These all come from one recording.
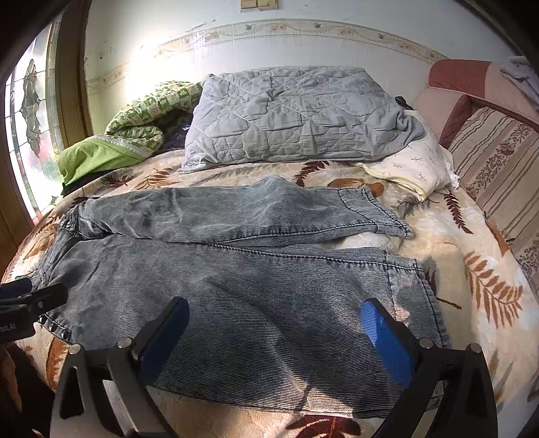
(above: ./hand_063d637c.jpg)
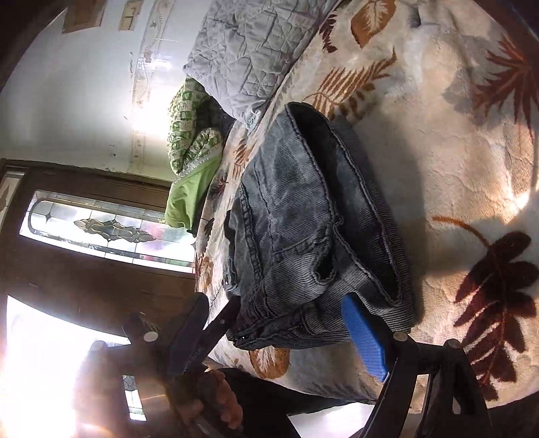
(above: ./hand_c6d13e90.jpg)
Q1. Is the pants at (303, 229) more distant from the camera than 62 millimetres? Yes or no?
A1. yes

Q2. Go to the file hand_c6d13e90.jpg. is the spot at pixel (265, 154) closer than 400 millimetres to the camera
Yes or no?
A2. yes

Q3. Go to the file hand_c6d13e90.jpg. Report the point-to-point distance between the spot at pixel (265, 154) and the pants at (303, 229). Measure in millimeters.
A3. 82 millimetres

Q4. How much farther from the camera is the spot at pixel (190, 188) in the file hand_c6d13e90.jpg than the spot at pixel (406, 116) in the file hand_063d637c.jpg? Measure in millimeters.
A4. 323 millimetres

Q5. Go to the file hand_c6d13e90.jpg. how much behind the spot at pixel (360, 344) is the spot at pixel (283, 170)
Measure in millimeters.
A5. 82 millimetres

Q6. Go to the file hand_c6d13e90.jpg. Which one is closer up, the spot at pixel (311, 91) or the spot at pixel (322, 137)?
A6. the spot at pixel (322, 137)

